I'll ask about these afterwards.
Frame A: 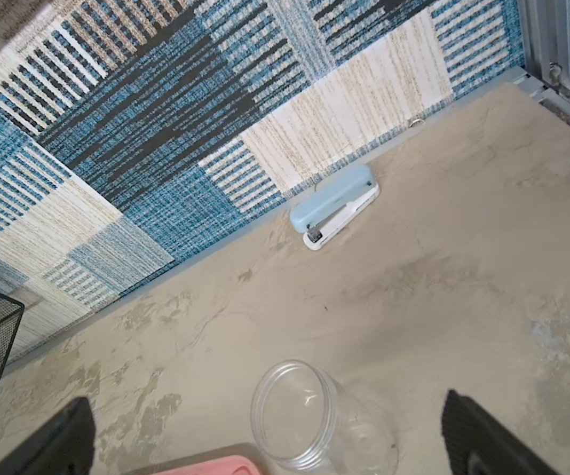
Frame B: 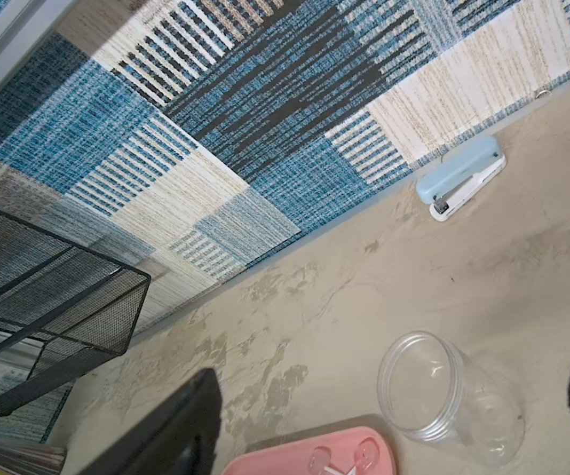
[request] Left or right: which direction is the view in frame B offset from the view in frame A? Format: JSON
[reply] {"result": "left"}
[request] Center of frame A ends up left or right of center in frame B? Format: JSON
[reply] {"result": "right"}
